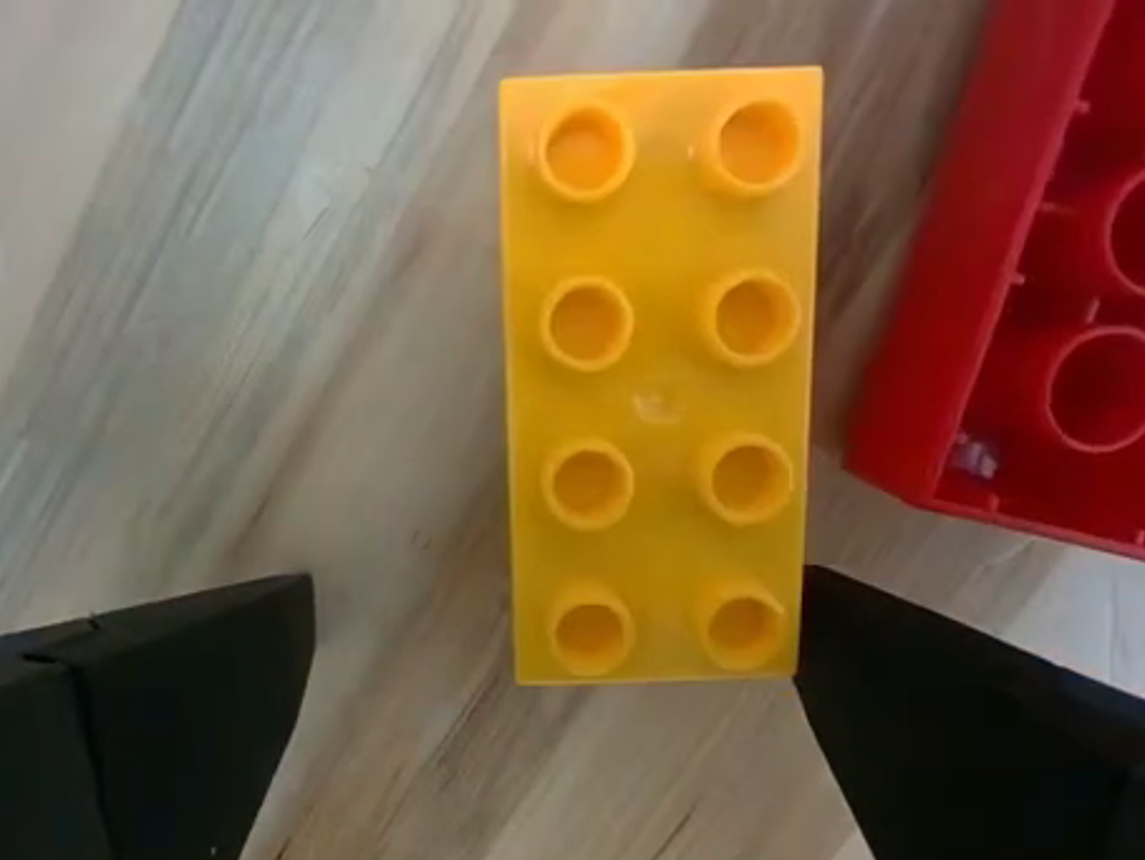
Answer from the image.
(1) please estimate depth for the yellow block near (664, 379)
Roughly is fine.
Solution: ~8 cm
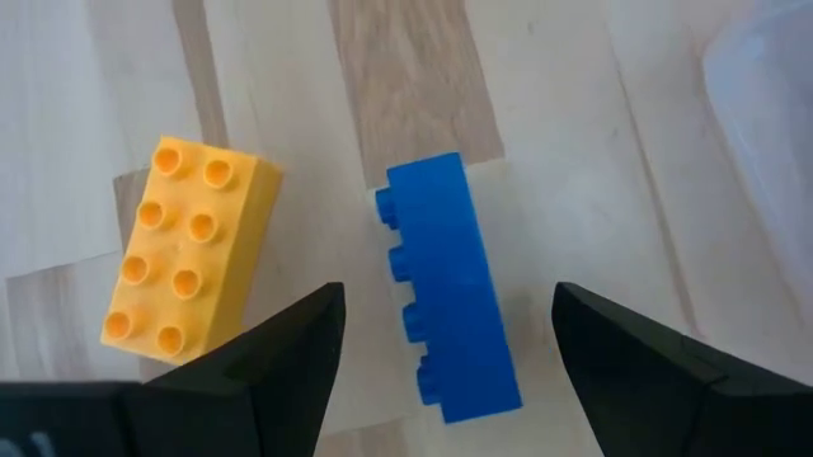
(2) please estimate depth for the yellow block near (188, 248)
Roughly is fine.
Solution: ~12 cm
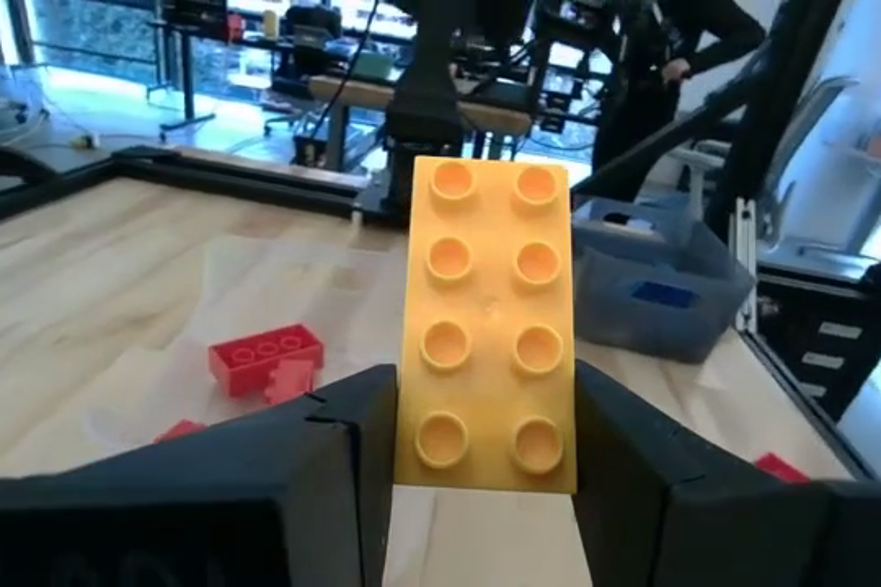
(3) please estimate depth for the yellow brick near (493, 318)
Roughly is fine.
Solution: ~10 cm
